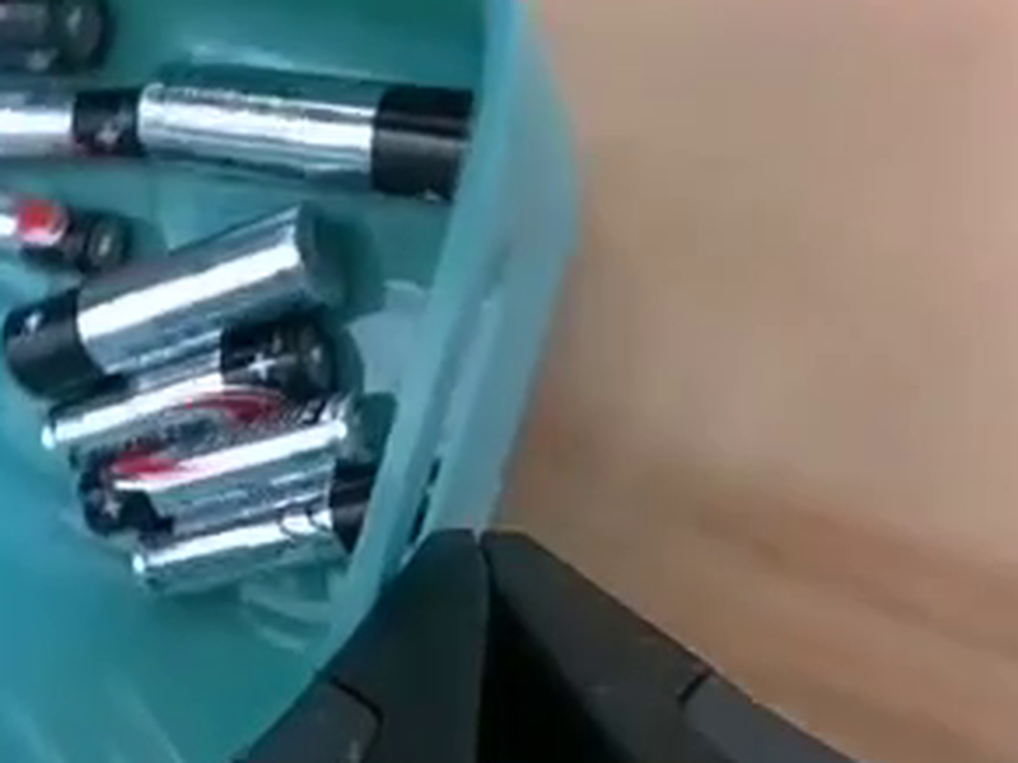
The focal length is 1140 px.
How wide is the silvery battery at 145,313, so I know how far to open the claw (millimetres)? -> Maybe 14 mm.
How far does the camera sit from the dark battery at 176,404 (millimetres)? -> 160 mm or so.
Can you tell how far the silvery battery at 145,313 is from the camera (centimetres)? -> Roughly 15.9 cm.
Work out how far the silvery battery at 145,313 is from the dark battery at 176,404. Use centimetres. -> Estimated: 1.3 cm.
